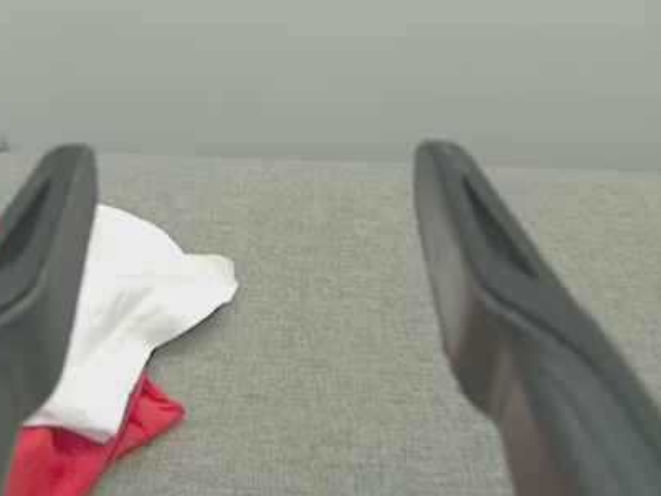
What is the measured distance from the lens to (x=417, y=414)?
1.024 feet

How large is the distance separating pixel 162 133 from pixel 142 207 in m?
0.322

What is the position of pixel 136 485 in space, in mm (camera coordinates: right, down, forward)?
(-66, 79, 280)

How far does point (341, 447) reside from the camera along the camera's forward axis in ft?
0.977

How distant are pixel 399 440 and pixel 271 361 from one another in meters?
0.059

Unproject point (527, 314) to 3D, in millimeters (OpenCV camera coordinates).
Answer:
(19, 6, 83)

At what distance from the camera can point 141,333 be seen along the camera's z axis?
12.44 inches

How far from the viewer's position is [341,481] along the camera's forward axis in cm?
28.7

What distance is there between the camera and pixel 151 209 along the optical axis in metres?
0.422

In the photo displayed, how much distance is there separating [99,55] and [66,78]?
43 mm

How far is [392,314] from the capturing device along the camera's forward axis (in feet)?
1.165

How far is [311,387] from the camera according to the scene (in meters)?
0.319

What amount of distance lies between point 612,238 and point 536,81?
0.973 feet

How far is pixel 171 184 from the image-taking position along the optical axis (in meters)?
0.448

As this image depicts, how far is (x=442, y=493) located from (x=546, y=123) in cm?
47.9

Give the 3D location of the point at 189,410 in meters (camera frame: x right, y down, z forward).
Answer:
(-0.053, 0.059, 0.306)

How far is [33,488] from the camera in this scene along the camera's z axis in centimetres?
25.2
